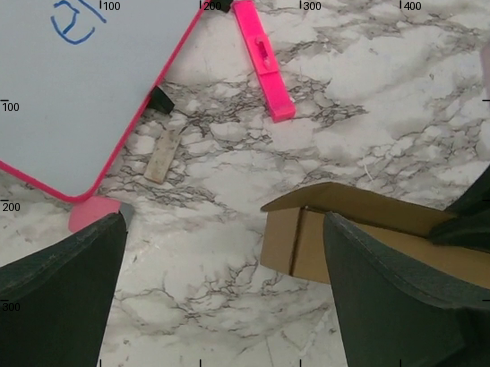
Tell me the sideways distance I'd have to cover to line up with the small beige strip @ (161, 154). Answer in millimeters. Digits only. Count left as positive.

73

